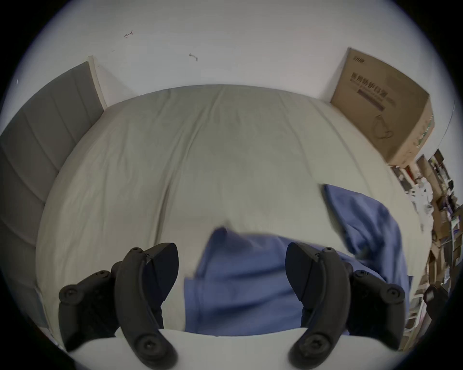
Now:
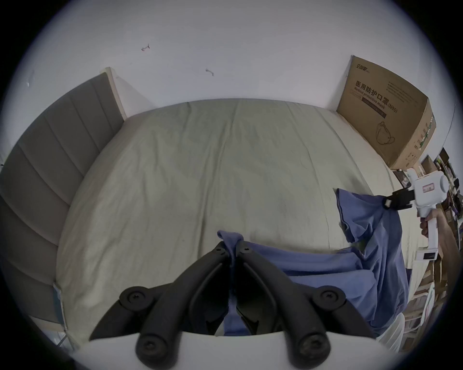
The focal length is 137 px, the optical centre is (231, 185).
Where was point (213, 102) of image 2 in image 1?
[196, 88]
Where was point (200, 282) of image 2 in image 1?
on the gripper
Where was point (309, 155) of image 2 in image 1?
[300, 144]
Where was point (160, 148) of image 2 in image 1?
[129, 136]
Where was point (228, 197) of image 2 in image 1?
[193, 192]
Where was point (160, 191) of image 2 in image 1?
[119, 184]
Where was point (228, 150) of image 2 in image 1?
[202, 135]
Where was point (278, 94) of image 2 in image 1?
[268, 82]
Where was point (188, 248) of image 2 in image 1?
hidden
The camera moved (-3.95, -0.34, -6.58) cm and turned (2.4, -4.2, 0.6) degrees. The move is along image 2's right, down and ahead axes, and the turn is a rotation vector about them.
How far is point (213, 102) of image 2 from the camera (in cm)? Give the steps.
Match in image 1: (196, 88)
Lens distortion: too large to triangulate
Estimated depth ~ 64.4 cm
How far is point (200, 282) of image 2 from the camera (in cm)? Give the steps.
Match in image 1: it moves with the camera, so can't triangulate
Estimated depth ~ 5.9 cm
